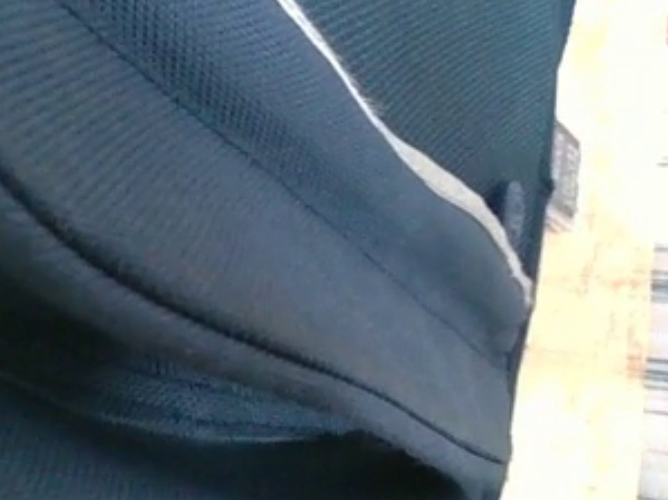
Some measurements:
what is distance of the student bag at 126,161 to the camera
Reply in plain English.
I'd say 73 millimeters.
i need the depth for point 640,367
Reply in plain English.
Around 710 millimeters.
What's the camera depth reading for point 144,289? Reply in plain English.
It's 74 millimeters away.
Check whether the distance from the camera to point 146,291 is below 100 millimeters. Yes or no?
Yes.
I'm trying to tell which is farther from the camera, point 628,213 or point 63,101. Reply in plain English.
I think point 628,213.
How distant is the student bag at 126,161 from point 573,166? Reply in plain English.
Looks like 493 millimeters.
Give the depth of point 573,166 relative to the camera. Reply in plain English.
Maybe 538 millimeters.
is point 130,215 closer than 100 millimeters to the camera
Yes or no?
Yes.
